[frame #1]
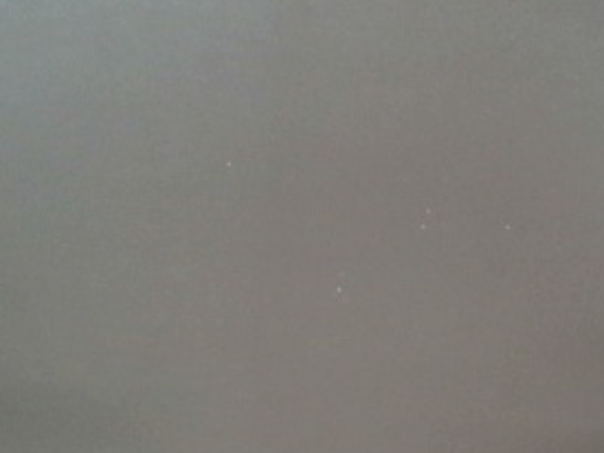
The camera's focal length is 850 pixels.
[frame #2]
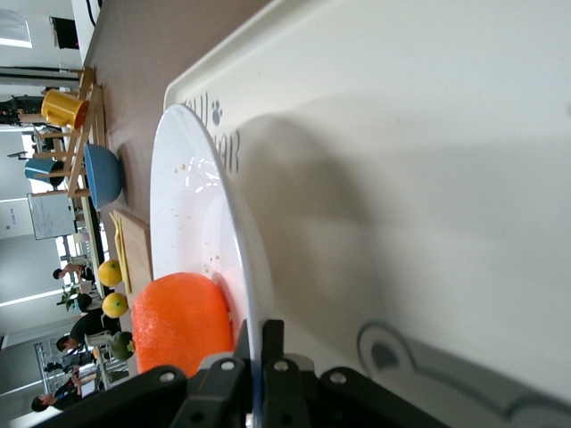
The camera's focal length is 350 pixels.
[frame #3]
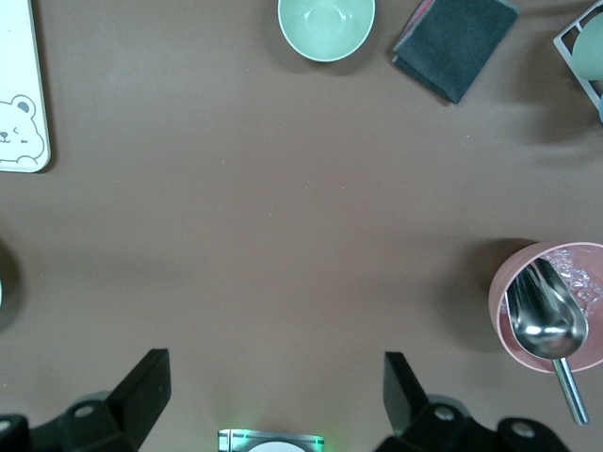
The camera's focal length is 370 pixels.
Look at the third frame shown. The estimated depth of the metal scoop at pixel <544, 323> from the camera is 19.8 inches.
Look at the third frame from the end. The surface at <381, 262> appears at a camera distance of 22.1 inches.
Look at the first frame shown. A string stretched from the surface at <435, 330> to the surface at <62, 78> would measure 11.5 inches.
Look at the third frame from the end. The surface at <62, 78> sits 22.8 inches from the camera.
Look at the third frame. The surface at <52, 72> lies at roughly 20.7 inches from the camera.
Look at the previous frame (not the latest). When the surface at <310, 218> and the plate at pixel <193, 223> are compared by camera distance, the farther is the plate at pixel <193, 223>.
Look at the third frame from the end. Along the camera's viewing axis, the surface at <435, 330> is 22.2 inches out.
